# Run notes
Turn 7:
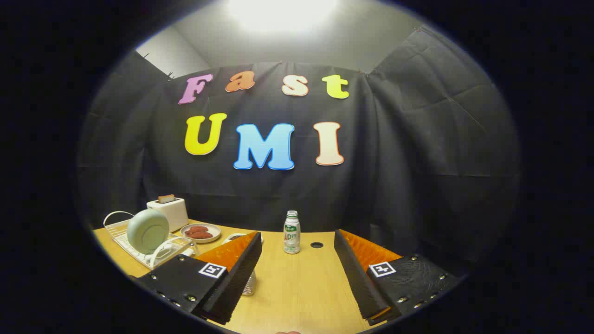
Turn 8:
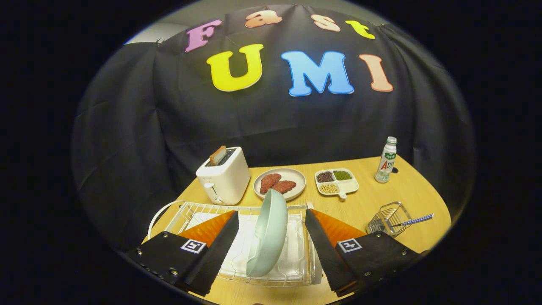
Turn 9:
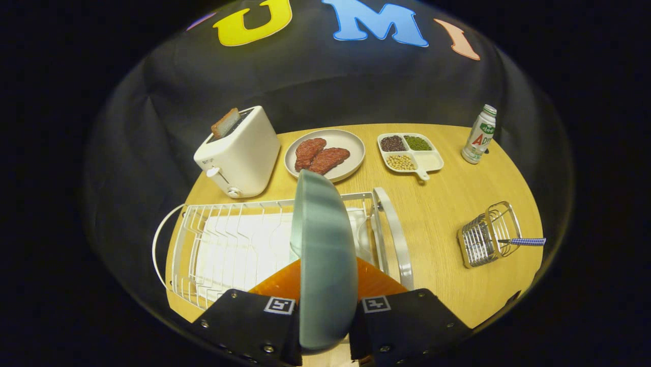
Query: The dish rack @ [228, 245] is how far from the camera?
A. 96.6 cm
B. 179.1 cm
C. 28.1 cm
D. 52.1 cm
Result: C. 28.1 cm
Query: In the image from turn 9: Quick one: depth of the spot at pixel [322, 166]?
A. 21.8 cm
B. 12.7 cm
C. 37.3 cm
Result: C. 37.3 cm
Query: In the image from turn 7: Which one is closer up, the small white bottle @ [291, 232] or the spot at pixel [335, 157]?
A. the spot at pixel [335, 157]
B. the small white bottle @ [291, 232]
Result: B. the small white bottle @ [291, 232]
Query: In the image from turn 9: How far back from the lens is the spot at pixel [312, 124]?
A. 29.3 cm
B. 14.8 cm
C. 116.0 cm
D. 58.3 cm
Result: D. 58.3 cm
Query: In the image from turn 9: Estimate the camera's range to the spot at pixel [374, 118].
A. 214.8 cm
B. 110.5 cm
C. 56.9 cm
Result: C. 56.9 cm
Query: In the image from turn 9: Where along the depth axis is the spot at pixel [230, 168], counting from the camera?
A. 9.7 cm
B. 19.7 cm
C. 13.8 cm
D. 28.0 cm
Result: D. 28.0 cm
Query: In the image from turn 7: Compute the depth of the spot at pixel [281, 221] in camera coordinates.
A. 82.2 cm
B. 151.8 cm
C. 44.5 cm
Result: A. 82.2 cm
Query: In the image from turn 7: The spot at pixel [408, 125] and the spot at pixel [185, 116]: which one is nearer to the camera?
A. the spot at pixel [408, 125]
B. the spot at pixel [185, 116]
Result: A. the spot at pixel [408, 125]
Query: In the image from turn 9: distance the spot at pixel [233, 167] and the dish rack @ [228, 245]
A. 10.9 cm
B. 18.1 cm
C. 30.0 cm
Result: B. 18.1 cm
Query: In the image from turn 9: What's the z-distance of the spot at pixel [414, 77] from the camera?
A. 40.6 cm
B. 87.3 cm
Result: A. 40.6 cm
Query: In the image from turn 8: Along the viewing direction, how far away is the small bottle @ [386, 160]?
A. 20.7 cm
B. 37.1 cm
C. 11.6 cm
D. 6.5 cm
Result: B. 37.1 cm
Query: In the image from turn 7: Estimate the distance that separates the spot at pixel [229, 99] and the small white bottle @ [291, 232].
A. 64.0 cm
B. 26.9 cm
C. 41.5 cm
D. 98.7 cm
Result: D. 98.7 cm
